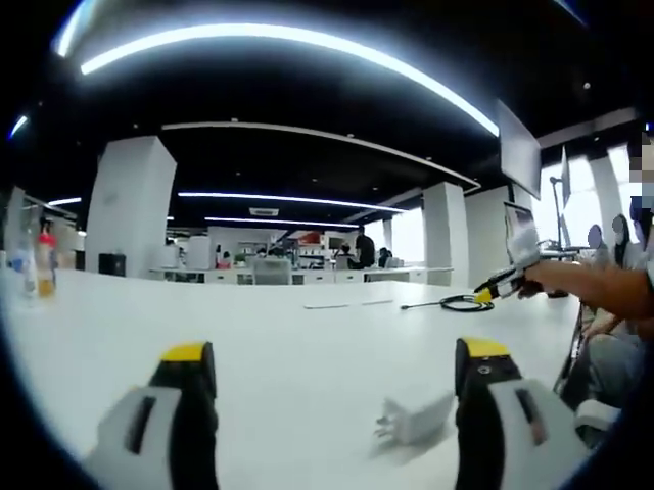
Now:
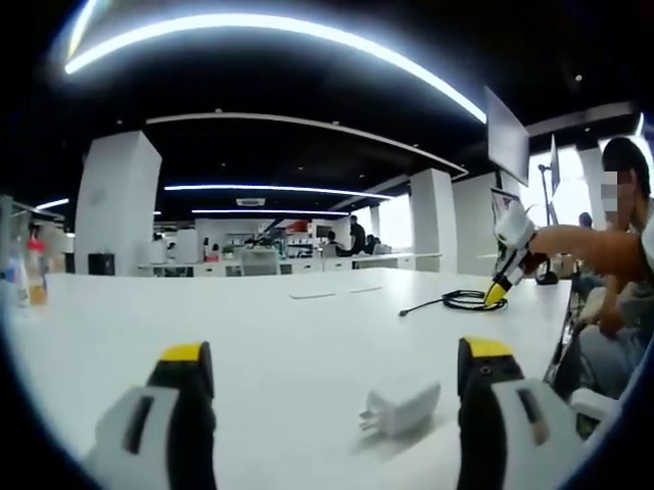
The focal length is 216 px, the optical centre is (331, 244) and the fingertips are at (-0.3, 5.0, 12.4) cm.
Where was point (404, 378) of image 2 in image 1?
[417, 387]
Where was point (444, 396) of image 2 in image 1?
[456, 406]
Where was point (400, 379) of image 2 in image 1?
[413, 388]
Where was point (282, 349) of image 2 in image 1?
[293, 357]
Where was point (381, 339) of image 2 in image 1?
[393, 350]
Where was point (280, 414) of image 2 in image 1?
[290, 420]
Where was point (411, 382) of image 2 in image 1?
[423, 393]
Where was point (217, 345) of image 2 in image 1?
[220, 348]
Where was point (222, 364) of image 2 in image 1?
[228, 368]
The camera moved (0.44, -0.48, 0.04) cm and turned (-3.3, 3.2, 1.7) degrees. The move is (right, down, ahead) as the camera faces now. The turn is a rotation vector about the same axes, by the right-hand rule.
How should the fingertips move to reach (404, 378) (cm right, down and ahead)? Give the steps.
In image 1: (417, 387)
Lens distortion: too large to triangulate
Depth ≈ 13.1 cm
Right of the camera ≈ 5.3 cm
Down from the camera ≈ 9.9 cm
From the fingertips = (right, down, depth) - fingertips = (5.3, 9.9, 13.1) - (-0.3, 5.0, 12.4) = (5.6, 4.9, 0.7) cm
If I closed now, would that point be between the fingertips? no
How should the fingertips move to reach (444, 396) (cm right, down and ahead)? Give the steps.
In image 1: (456, 406)
Lens distortion: too large to triangulate
Depth ≈ 13.8 cm
Right of the camera ≈ 10.1 cm
Down from the camera ≈ 13.6 cm
From the fingertips = (right, down, depth) - fingertips = (10.1, 13.6, 13.8) - (-0.3, 5.0, 12.4) = (10.4, 8.6, 1.4) cm
If I closed now, would that point be between the fingertips? no
